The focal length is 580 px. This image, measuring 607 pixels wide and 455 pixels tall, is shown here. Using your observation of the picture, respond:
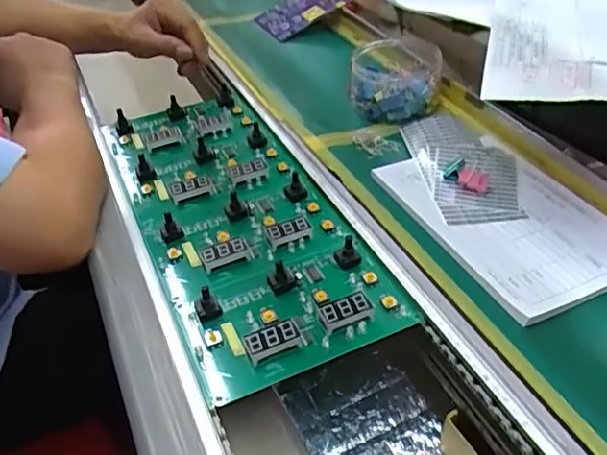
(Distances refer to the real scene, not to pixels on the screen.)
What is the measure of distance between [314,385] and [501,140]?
30.4 centimetres

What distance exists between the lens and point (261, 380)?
38.8 centimetres

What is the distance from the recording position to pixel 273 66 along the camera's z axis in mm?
948

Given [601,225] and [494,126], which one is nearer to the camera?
[601,225]

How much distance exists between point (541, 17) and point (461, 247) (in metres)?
0.212

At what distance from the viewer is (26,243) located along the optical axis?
1.428 feet

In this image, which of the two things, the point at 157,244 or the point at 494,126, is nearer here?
the point at 157,244

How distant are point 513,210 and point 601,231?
6.9cm

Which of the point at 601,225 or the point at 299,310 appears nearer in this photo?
the point at 299,310

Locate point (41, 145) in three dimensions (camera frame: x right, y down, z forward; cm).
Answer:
(-20.9, -6.6, 45.9)

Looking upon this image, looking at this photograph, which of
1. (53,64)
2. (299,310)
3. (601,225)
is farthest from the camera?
(53,64)

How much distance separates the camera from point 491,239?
465mm

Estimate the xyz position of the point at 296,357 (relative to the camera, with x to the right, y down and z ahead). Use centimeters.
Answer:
(-0.5, 9.1, 40.1)

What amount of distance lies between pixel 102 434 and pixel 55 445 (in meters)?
0.057

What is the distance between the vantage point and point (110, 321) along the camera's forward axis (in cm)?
42.9

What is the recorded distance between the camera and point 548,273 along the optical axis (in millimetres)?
433

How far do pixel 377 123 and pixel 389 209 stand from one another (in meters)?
0.154

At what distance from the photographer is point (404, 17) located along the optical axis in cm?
78.4

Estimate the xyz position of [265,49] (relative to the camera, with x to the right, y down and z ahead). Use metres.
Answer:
(-0.059, -0.276, 0.893)

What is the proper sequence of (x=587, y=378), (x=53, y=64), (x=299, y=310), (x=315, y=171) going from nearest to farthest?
(x=587, y=378) → (x=299, y=310) → (x=315, y=171) → (x=53, y=64)

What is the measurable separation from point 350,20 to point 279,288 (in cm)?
50.2

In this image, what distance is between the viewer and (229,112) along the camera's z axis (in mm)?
640

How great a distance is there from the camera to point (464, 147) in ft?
1.807
